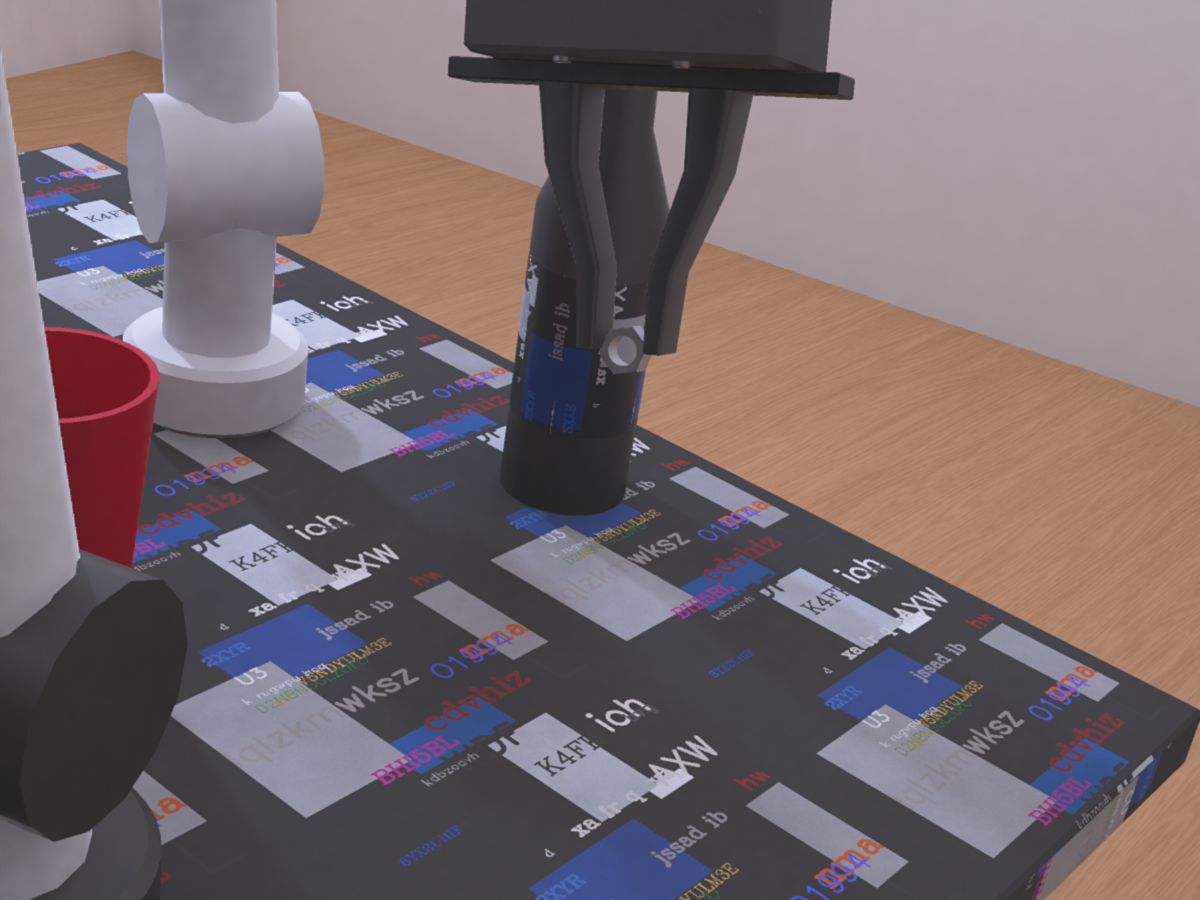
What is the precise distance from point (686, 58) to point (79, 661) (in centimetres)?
22.2

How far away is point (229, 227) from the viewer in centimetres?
79.7

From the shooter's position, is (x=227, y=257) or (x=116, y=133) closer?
(x=227, y=257)

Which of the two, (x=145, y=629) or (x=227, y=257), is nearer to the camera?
(x=145, y=629)

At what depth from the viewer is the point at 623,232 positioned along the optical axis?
0.752 m

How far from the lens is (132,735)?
0.499 meters

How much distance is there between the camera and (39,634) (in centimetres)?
45.5

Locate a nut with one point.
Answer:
(611, 350)

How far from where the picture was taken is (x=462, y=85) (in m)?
4.003

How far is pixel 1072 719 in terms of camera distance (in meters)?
0.724

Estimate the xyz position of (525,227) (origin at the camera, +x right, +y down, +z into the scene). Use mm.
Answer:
(-157, -470, 3749)

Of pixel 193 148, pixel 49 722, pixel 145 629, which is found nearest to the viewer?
pixel 49 722

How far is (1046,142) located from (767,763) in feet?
9.544

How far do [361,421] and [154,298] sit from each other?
0.169 meters

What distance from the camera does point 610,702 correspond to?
2.261 ft

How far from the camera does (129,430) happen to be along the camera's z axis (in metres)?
0.613

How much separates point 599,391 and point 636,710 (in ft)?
0.529

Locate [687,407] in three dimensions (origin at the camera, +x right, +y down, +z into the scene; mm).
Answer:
(152, -74, 3084)
